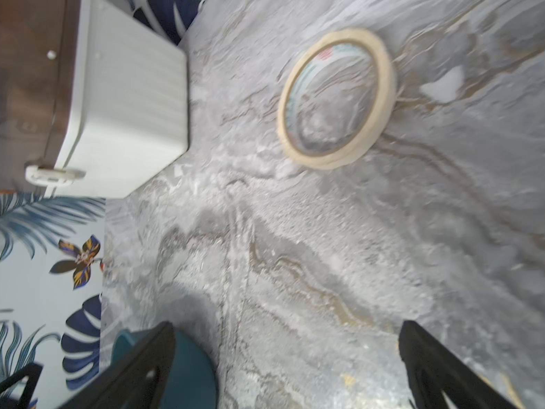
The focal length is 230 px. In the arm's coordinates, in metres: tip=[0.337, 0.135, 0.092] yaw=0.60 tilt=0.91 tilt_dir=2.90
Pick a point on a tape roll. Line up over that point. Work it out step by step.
Tape roll: at (359, 38)
Where the gripper would land: (371, 301)
Gap right in the image ≈ 0.008 m (measured parallel to the ground, though from here the point appears left of the landing spot)
Gap up in the image ≈ 0.170 m
Image right, in the arm's axes = (cos(yaw), sin(yaw)) = (cos(0.60), sin(0.60)) = (0.825, 0.565)
Image up, in the arm's axes = (-sin(yaw), cos(yaw)) = (-0.565, 0.825)
Move = gap right · image right + gap up · image up = 0.008 · (0.825, 0.565) + 0.170 · (-0.565, 0.825) = (-0.089, 0.145) m
Goal = tip + move = (0.337, 0.135) + (-0.089, 0.145) = (0.248, 0.280) m
Length of the move = √((-0.089)² + 0.145²) = 0.170 m
Lined up already (within 0.02 m)? 0.170 ≥ 0.02, so no
